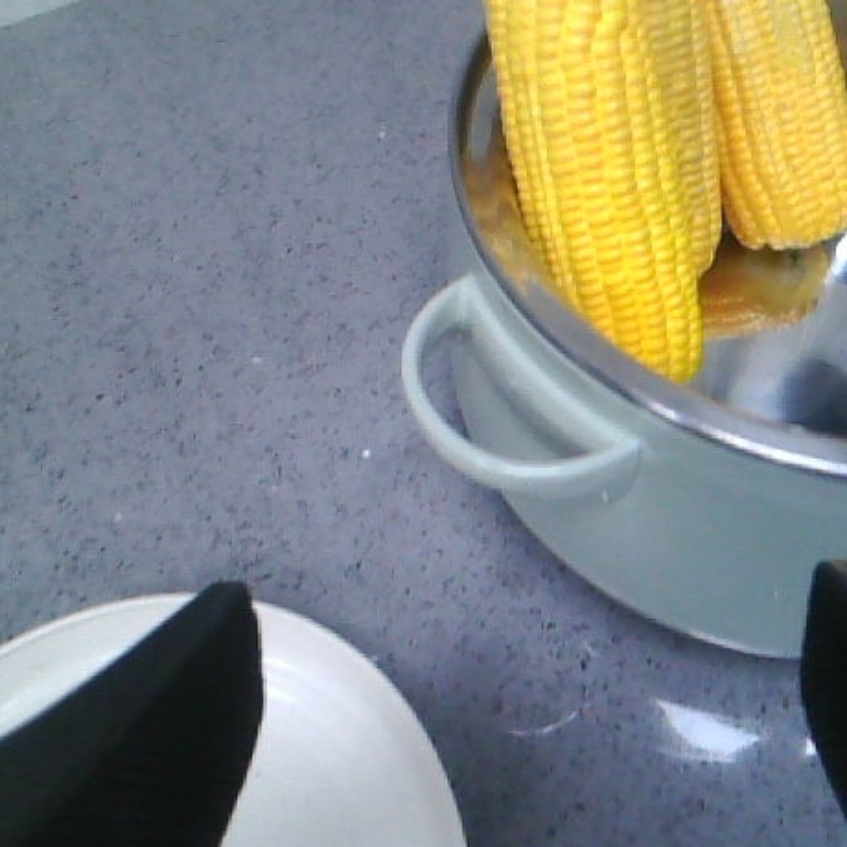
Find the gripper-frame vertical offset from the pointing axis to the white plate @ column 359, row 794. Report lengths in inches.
5.7 inches down

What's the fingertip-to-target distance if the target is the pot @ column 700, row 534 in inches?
5.2 inches

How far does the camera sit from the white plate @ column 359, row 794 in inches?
11.1 inches

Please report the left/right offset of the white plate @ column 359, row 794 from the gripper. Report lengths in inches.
2.0 inches to the left

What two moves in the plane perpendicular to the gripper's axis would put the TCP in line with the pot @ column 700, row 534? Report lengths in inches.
1.8 inches to the right, 2.0 inches down

